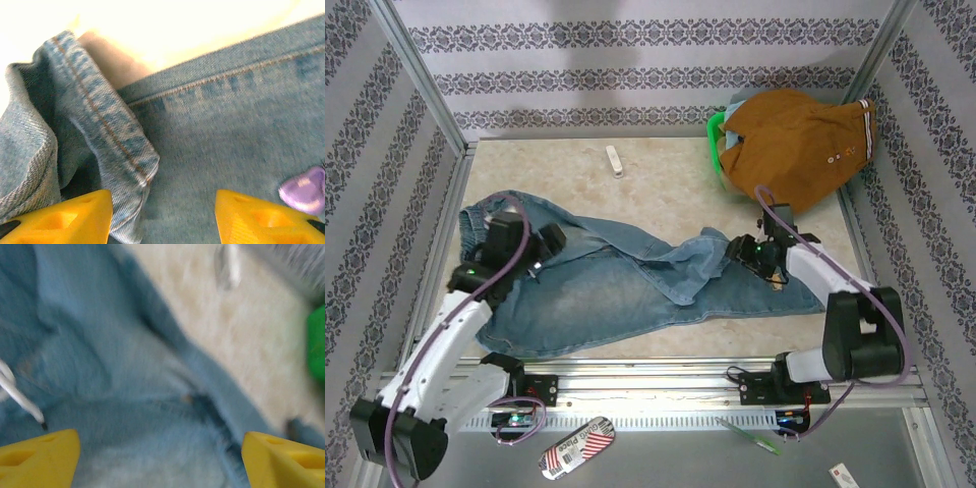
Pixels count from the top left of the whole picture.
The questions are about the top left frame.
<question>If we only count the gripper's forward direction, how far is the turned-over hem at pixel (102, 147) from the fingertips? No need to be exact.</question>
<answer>4 cm</answer>
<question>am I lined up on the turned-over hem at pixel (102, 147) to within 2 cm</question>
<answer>no</answer>
